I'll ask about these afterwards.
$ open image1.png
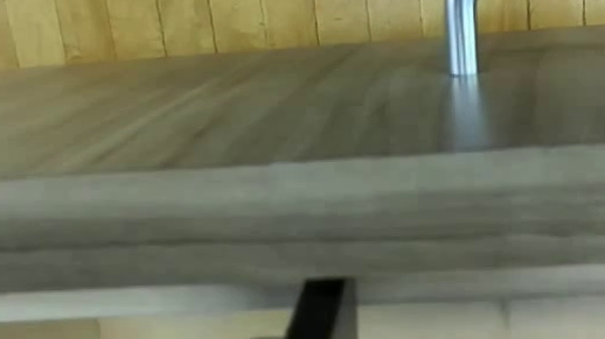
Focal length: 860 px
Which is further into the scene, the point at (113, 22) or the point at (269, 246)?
point at (113, 22)
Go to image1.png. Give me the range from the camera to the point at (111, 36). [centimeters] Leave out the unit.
95.8
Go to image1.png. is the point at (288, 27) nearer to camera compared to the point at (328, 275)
no
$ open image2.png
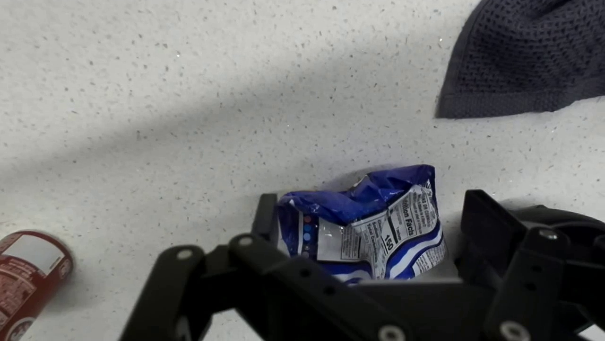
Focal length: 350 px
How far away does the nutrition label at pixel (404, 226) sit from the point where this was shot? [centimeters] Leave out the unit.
24.0
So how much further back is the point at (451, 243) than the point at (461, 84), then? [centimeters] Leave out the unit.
6.4
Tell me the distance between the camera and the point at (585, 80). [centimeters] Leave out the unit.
24.0
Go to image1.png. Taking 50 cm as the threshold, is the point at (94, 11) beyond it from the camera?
yes
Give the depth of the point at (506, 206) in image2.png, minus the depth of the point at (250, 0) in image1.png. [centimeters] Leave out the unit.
-62.2
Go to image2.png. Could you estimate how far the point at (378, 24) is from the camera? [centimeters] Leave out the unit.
22.3
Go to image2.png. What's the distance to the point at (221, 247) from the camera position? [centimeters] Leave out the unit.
12.2
